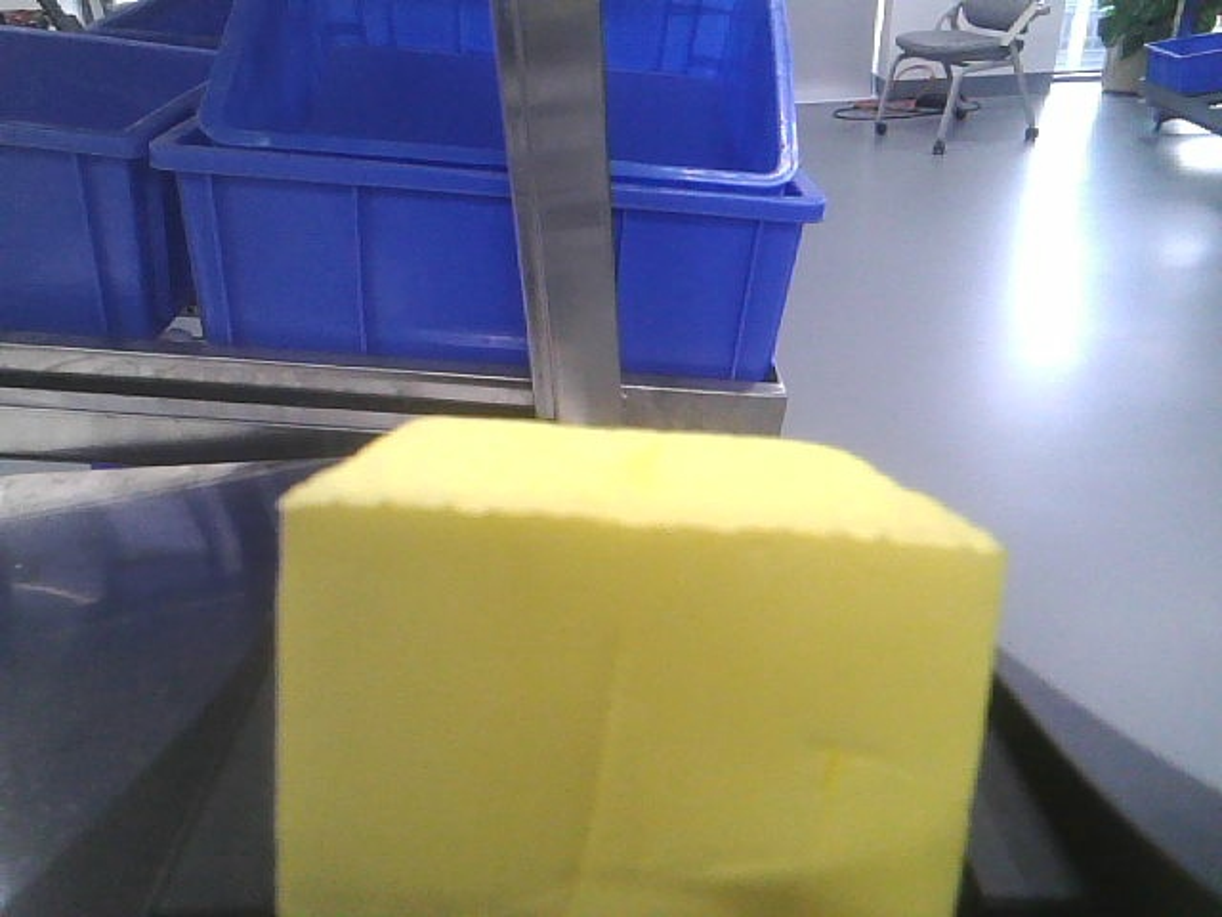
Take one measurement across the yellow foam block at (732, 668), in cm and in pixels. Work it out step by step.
Real size: about 5.6 cm
Edges: (279, 668), (990, 668)
Size in the image = 990 - 279 = 711 px
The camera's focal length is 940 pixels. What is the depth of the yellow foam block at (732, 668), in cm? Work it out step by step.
Depth = focal length * real size / size in the image = 940 * 5.6 / 711 = 7.4 cm
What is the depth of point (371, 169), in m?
0.644
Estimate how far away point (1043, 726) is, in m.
0.088
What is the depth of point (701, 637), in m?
0.073
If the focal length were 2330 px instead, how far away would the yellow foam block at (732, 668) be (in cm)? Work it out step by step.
Depth = focal length * real size / size in the image = 2330 * 5.6 / 711 = 18.4 cm
